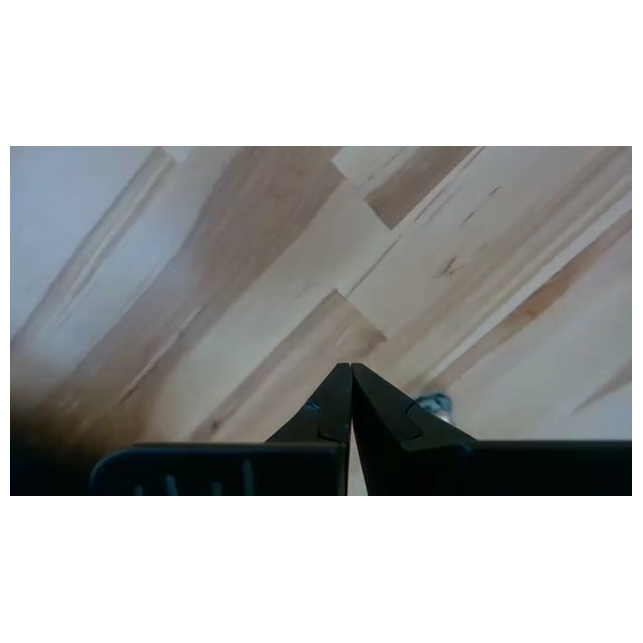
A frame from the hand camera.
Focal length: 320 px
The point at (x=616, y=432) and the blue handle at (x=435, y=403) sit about 0.160 m from each other.
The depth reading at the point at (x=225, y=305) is 0.158 m.
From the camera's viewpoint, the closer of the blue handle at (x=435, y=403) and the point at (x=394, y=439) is the point at (x=394, y=439).
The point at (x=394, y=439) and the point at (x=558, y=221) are 0.173 m apart.
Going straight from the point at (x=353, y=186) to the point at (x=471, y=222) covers 0.064 m.
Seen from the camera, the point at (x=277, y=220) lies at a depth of 0.147 m.
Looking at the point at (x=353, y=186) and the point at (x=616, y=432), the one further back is the point at (x=616, y=432).
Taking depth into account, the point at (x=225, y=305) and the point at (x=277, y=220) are 0.049 m apart.
